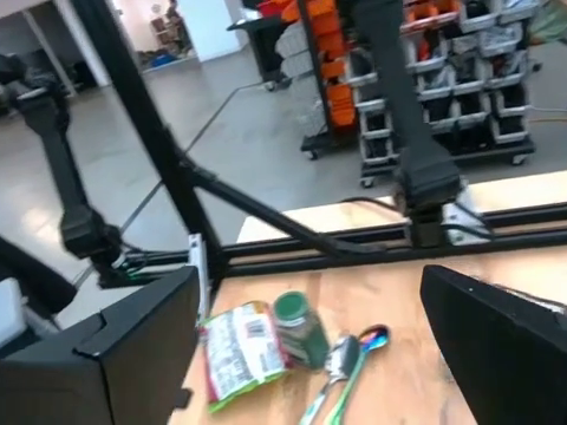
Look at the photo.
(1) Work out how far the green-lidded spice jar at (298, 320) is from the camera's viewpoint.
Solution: 0.436 m.
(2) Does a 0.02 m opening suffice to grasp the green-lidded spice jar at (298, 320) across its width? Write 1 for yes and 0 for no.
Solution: 0
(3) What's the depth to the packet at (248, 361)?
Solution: 0.491 m.
